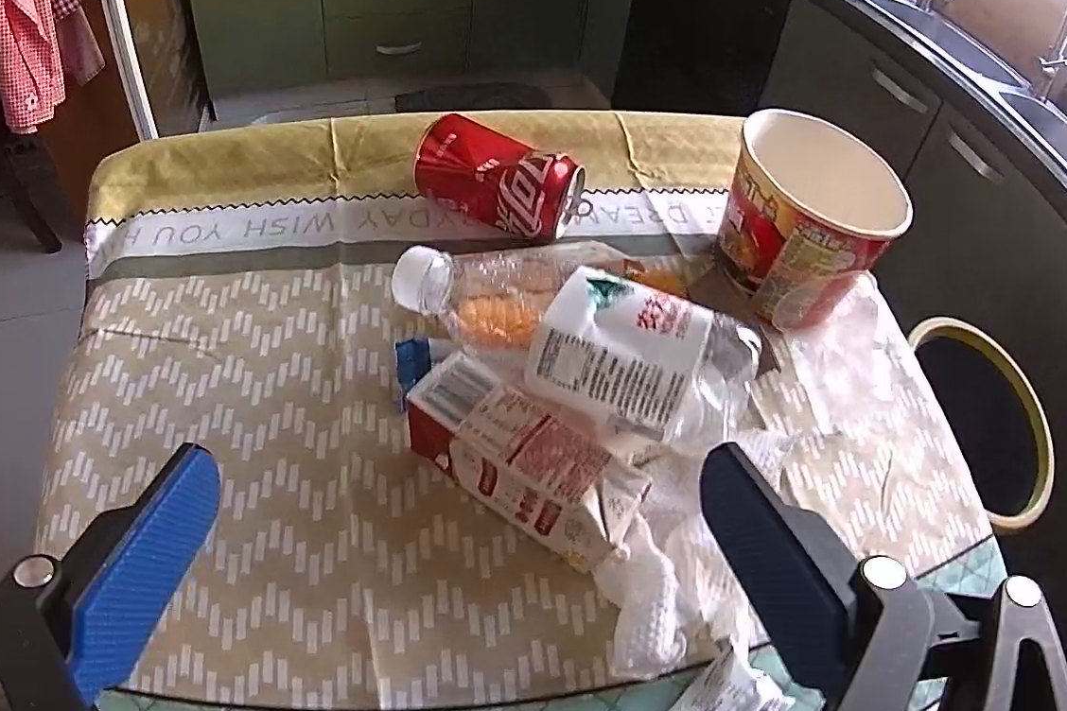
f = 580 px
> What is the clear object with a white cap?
It is a plastic bottle.
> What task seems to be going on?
The gripper seems to be about to clear trash off the table.
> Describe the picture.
A gripper with blue-padded fingers faces a cloth-covered table in a kitchen, strewn with empty drink and food packaging and crumpled tissues.
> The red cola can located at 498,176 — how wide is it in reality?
Something like 0.063 metres.
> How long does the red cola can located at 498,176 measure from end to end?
Approximately 0.112 metres.
